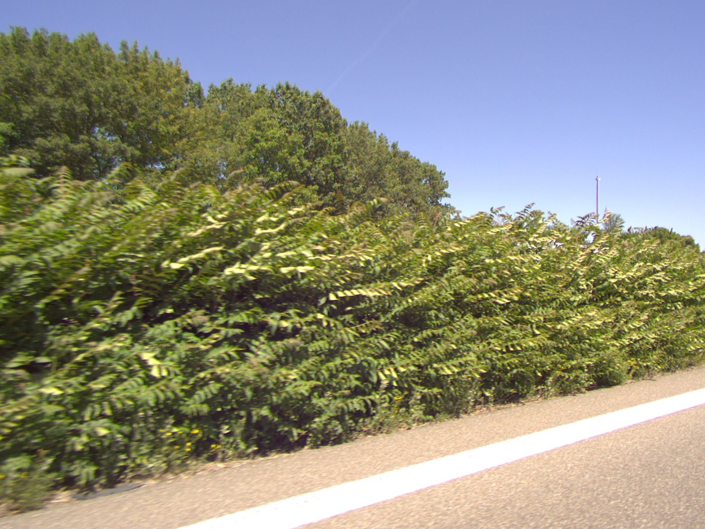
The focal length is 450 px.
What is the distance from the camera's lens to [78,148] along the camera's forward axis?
28.3m

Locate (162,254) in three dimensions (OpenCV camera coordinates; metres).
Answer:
(-1.64, -0.09, 3.89)

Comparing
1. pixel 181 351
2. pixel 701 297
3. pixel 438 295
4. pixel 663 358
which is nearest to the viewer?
pixel 181 351

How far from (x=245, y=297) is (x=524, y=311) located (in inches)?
151

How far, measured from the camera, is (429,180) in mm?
72671

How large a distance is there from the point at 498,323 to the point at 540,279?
1.12 metres

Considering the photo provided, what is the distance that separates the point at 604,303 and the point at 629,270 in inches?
32.5

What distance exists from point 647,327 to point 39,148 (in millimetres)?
33674

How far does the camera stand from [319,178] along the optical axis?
4931cm

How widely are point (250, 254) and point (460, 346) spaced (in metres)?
2.50

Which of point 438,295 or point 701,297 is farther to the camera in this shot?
point 701,297

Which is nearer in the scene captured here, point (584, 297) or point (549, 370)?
point (549, 370)

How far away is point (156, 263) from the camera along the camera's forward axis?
4019 millimetres

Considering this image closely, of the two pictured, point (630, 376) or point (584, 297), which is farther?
point (584, 297)

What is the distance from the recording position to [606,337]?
6236 millimetres

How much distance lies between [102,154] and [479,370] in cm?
3597

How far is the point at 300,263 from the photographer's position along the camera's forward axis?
13.7 feet

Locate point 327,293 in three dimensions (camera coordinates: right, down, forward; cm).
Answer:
(-25, 28, 457)

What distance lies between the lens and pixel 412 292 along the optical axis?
4774mm

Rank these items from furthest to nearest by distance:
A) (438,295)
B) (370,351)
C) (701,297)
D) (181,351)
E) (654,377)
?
(701,297) → (654,377) → (438,295) → (370,351) → (181,351)

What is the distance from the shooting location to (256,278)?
3.72 meters

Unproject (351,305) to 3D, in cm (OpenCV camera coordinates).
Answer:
(-1, 41, 464)

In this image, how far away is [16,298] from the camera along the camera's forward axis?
3266 millimetres
